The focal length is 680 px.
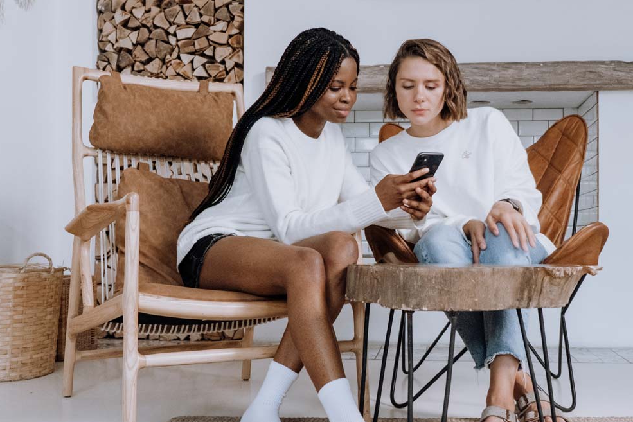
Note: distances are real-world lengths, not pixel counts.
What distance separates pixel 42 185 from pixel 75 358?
52.9 inches

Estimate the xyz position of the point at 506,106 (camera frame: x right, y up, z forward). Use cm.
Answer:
(95, 52, 334)

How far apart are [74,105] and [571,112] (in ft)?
7.73

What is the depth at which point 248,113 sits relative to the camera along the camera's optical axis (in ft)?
5.71

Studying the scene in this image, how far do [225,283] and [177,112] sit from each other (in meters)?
0.76

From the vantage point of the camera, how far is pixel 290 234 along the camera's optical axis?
1532 mm

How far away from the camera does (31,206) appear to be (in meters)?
3.13

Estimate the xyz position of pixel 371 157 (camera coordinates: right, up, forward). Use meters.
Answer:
(0.16, 0.15, 1.93)

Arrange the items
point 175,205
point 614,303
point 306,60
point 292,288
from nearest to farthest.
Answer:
point 292,288 < point 306,60 < point 175,205 < point 614,303

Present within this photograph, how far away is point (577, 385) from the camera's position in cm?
219

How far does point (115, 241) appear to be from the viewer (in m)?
2.19

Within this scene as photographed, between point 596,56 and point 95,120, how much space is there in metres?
2.13

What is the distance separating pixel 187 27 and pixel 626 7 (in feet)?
6.59

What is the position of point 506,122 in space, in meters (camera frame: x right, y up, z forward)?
(0.51, 0.24, 1.80)

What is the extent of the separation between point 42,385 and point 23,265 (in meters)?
0.47

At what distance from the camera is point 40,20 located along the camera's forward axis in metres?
3.20

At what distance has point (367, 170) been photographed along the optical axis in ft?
11.1

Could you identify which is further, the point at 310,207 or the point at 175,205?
the point at 175,205

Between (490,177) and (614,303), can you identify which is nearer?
(490,177)

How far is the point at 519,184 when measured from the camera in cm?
170

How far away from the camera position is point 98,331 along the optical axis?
293 centimetres

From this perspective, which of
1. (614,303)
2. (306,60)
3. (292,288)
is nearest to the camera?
(292,288)

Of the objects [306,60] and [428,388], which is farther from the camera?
[428,388]
